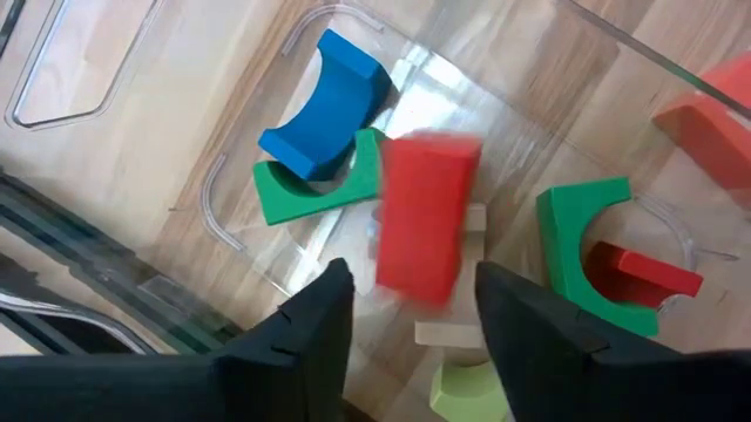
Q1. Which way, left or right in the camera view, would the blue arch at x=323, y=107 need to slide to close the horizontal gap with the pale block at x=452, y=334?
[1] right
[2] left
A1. 1

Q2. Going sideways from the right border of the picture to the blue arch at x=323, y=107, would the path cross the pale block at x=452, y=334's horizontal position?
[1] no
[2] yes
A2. 2

